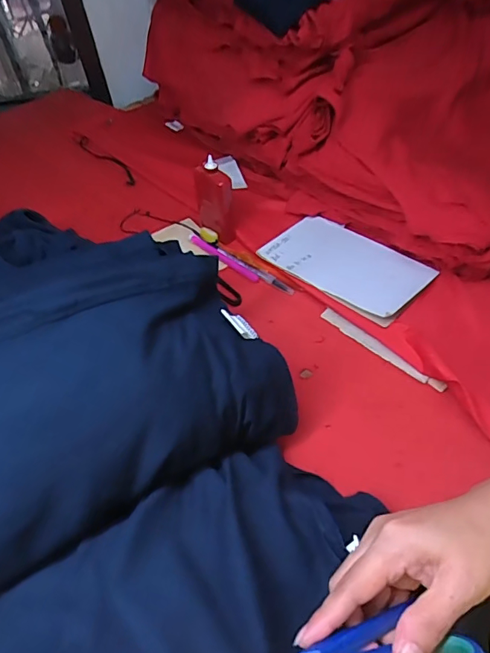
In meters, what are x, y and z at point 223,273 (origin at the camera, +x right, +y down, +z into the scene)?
(-0.029, -0.070, 0.620)

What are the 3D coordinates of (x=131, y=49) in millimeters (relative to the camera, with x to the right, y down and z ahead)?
(-238, -582, 977)

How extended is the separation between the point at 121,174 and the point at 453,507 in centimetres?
70.5

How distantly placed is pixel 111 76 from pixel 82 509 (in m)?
1.00

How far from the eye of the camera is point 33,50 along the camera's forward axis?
1196 mm

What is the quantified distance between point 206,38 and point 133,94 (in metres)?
0.38

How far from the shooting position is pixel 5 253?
49.9 cm

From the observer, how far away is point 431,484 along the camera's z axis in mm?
427

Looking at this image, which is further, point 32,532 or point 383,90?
point 383,90

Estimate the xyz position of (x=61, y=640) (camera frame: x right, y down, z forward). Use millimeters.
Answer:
(-129, 221, 328)

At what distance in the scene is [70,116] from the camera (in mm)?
947

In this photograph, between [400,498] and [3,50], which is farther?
[3,50]

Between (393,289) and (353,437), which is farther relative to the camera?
(393,289)

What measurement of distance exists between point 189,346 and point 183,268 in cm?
8.3

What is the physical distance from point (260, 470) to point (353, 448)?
102 millimetres

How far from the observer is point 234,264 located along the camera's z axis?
0.62 metres

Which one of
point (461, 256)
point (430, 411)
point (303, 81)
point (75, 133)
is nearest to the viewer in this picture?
point (430, 411)

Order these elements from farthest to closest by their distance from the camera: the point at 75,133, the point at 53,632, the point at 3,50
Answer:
the point at 3,50, the point at 75,133, the point at 53,632

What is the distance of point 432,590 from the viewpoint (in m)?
0.26

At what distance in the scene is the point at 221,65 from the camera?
721 millimetres

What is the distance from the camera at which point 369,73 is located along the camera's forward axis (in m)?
0.67

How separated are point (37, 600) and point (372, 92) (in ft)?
2.37

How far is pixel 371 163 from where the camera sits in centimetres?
62.9
